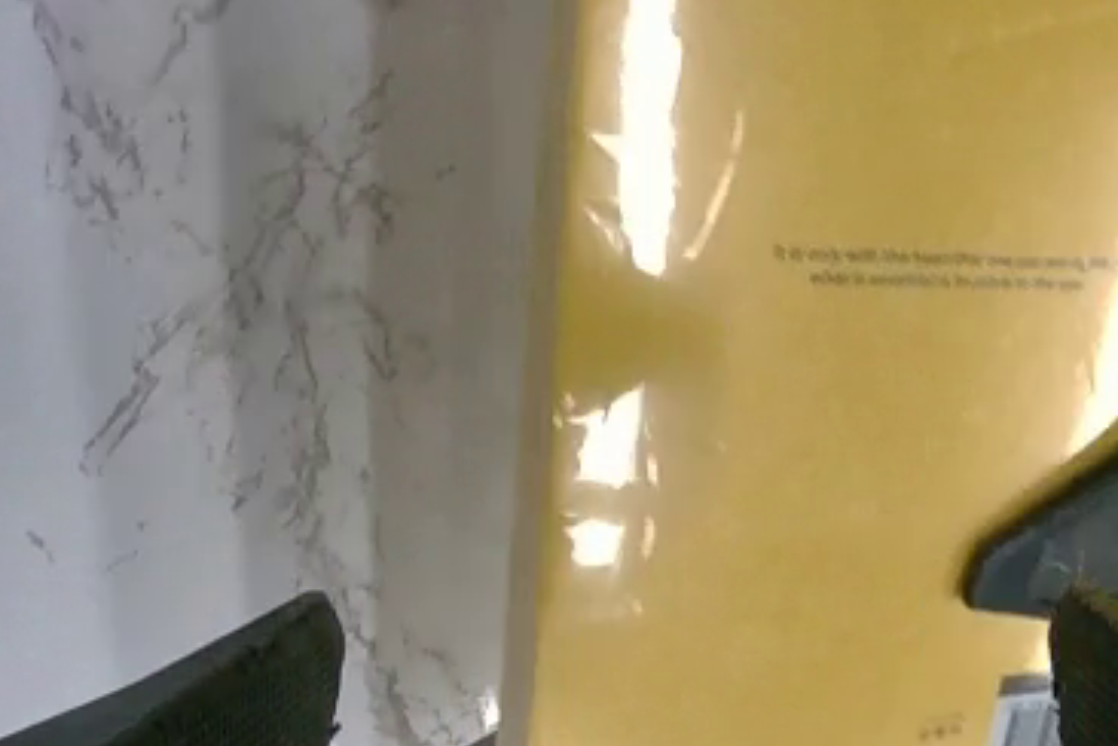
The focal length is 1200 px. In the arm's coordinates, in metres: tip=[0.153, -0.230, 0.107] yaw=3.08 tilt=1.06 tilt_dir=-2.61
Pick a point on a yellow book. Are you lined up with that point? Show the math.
Yellow book: pixel (948, 29)
Going straight down, the gripper lands at: (195, 458)
Error right in the image ≈ 0.076 m
Error up in the image ≈ 0.068 m
Image right, in the arm's axes = (cos(yaw), sin(yaw)) = (cos(3.08), sin(3.08)) = (-0.998, 0.062)
Image up, in the arm's axes = (-sin(yaw), cos(yaw)) = (-0.062, -0.998)
Move = error right × image right + error up × image up = 0.076 × (-0.998, 0.062) + 0.068 × (-0.062, -0.998) = (-0.080, -0.063) m
Target = tip + move = (0.153, -0.230) + (-0.080, -0.063) = (0.073, -0.293) m
Length of the move = √((-0.080)² + (-0.063)²) = 0.102 m
Lined up (within 0.02 m)? 0.102 ≥ 0.02, so no
